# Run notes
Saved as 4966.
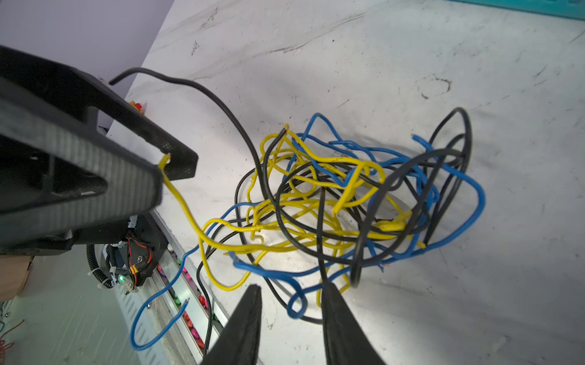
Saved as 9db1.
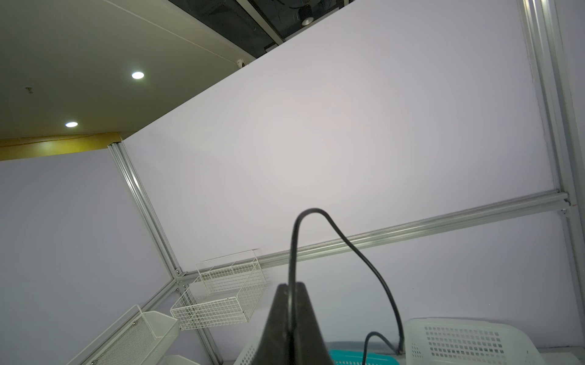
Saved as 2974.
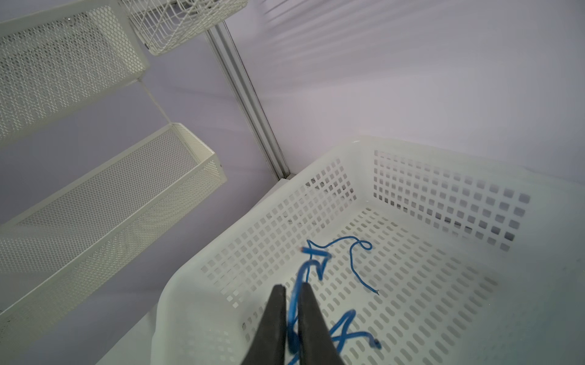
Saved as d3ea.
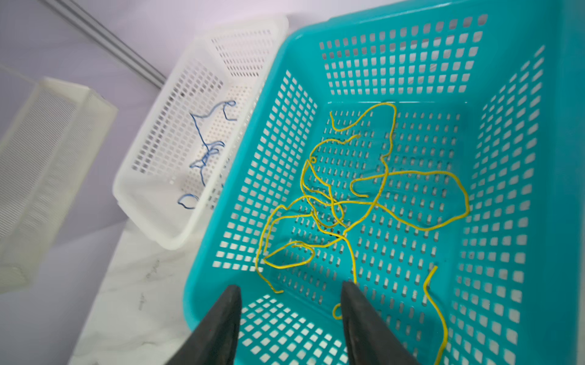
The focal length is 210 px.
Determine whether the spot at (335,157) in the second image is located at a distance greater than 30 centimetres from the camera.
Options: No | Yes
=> Yes
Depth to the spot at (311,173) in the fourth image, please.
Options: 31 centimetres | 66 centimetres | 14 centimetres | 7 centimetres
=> 31 centimetres
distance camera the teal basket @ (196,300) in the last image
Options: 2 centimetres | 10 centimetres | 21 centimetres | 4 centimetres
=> 21 centimetres
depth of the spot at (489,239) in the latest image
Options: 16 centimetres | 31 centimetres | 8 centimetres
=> 16 centimetres
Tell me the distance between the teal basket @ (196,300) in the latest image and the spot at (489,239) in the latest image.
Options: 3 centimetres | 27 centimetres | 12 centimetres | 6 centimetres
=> 27 centimetres
